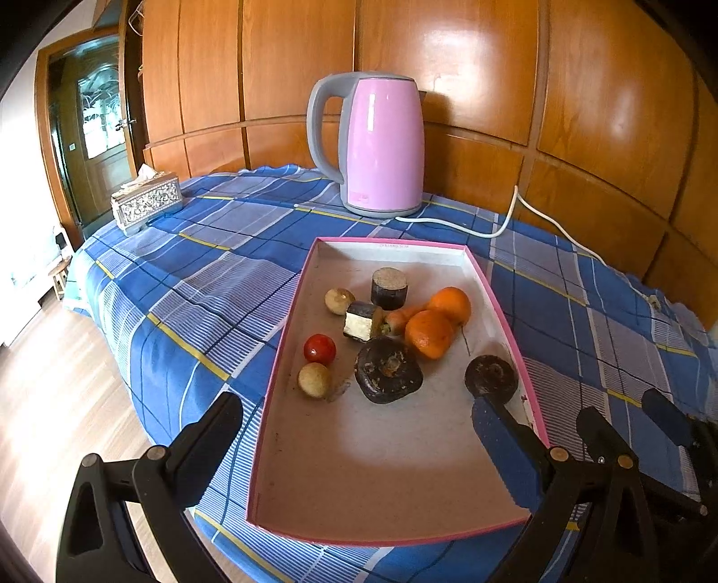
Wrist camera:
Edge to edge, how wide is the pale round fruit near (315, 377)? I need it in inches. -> approx. 1.0 in
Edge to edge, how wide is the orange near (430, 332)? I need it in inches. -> approx. 1.5 in
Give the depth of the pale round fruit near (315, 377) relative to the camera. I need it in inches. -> approx. 7.3 in
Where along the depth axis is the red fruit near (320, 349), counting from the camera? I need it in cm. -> approx. 20.8 cm
